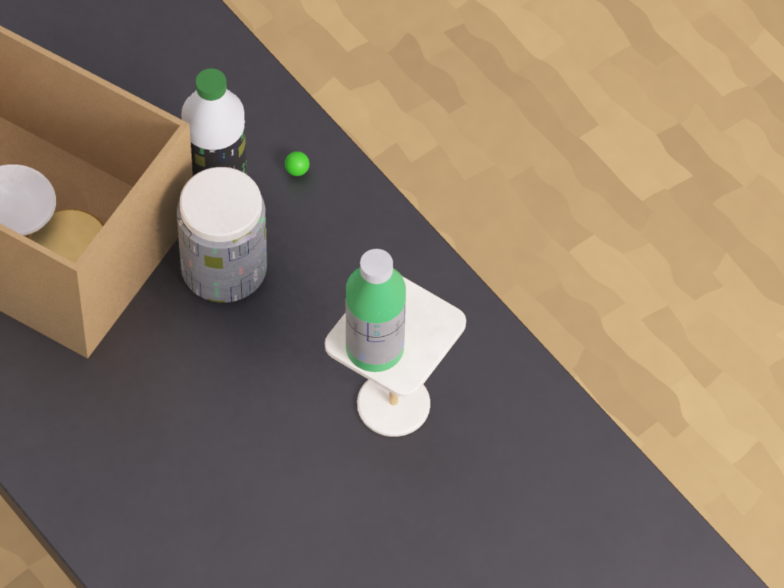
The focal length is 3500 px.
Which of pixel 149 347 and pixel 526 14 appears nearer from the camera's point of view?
pixel 149 347

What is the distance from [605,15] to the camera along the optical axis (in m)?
4.601

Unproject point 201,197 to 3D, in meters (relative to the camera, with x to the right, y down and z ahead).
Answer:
(-0.188, -0.096, 3.468)

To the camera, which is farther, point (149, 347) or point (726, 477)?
point (726, 477)

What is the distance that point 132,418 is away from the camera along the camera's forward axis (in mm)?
3488

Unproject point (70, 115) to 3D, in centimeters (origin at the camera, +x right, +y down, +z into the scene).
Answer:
(-32.8, -18.3, 357.5)

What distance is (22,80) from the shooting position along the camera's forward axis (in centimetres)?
357.4

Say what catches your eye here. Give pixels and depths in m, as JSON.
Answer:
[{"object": "jar", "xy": [222, 234], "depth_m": 3.447}, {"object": "ball", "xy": [296, 163], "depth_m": 3.617}]

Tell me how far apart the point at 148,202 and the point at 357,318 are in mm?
308

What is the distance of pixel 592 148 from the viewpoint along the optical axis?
14.747ft

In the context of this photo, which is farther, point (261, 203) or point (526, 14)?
point (526, 14)

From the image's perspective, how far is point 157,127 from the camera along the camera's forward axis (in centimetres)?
349.3

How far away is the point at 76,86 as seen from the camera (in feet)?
11.550

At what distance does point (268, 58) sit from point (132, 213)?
343 mm

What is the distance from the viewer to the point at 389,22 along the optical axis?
4591mm

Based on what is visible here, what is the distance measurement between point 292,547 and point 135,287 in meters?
0.330

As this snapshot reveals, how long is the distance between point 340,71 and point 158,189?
1105 millimetres

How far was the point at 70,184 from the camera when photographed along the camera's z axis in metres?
3.624
